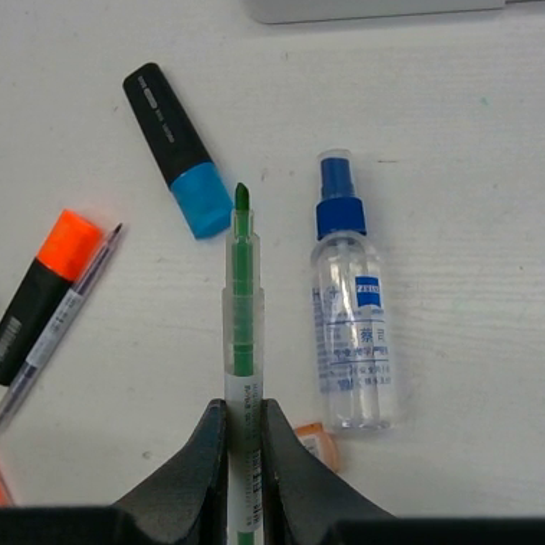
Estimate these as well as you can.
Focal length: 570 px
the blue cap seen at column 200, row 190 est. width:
24 mm
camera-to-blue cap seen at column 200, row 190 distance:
287 mm
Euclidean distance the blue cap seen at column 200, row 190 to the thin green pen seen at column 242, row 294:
172 mm
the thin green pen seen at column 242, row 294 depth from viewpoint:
129 mm
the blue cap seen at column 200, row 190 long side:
35 mm
